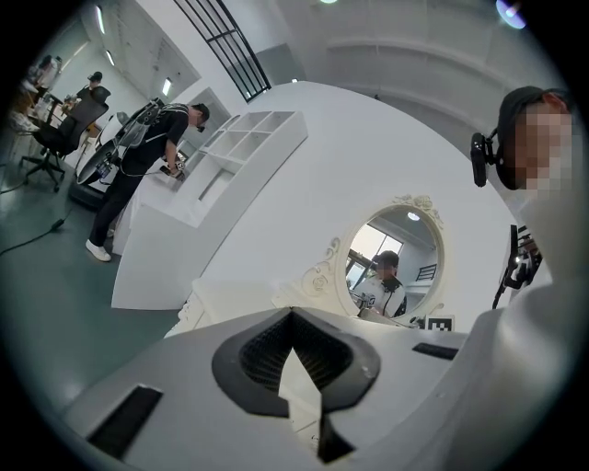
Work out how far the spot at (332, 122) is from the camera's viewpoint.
roughly 103.5 centimetres
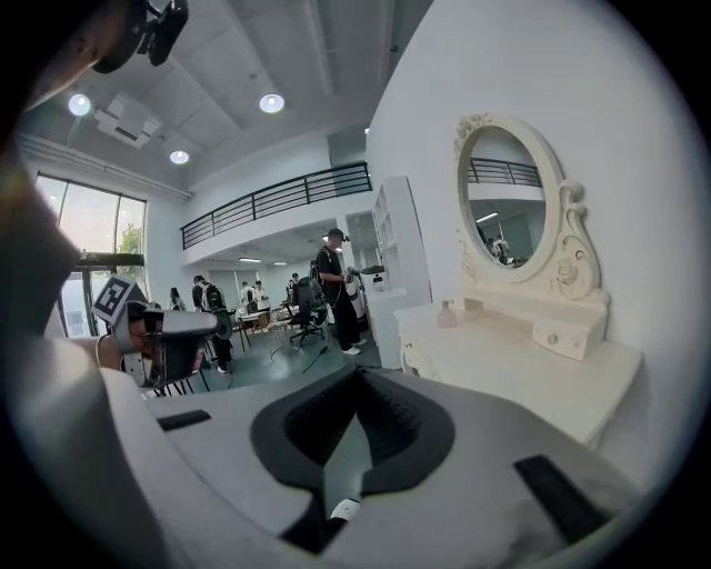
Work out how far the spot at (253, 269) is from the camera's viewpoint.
roughly 581.1 centimetres
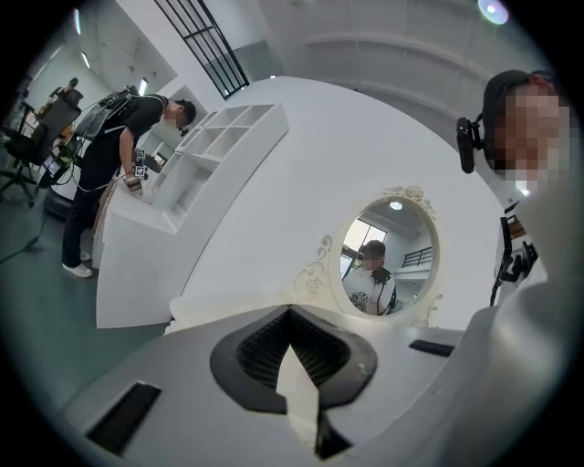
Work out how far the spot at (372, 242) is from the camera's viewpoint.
roughly 58.2 centimetres
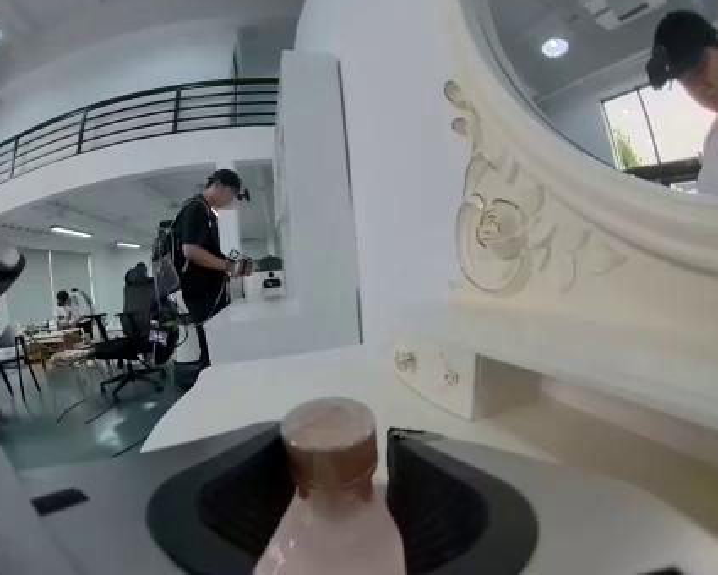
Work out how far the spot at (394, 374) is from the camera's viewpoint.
roughly 34.8 centimetres
